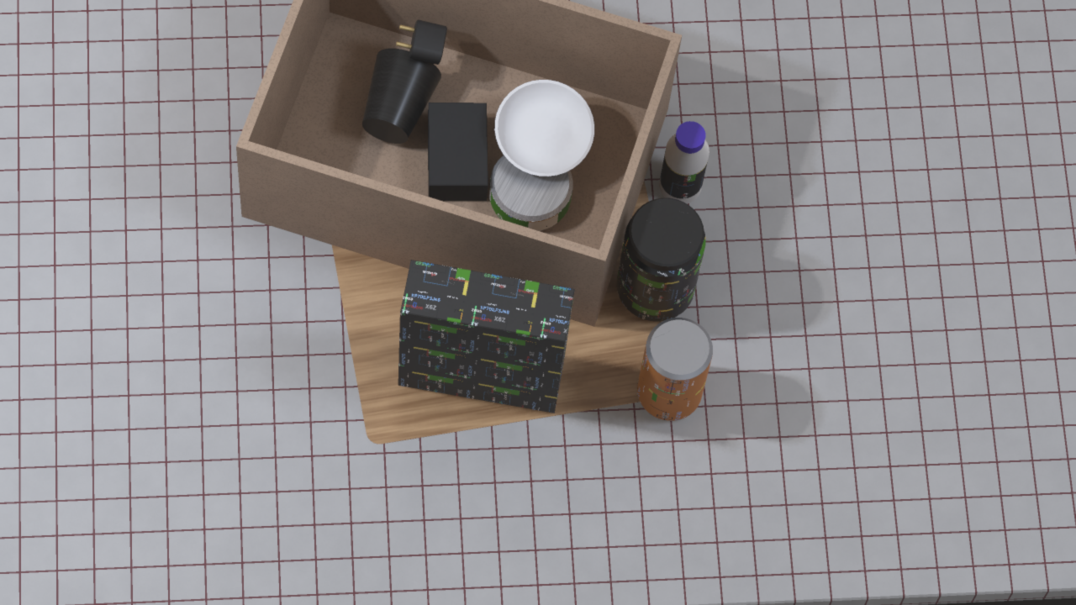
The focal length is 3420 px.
Quick one: depth of the point at x=831, y=434? -> 3.45m
What's the depth to the bottle at pixel x=684, y=163? -> 3.46m
Estimate depth: the can at pixel x=674, y=369. -> 3.34m
Depth estimate for the cup at pixel x=398, y=95, please. -> 3.50m
dist the cup at pixel x=398, y=95 to the point at x=831, y=434? -> 0.56m
what is distance of the plug at pixel x=425, y=41 to the camera -> 3.49m
I'd like the distance from the camera to the point at x=645, y=235. -> 3.37m
How far from the camera would you say the point at x=763, y=530 is? -> 3.41m
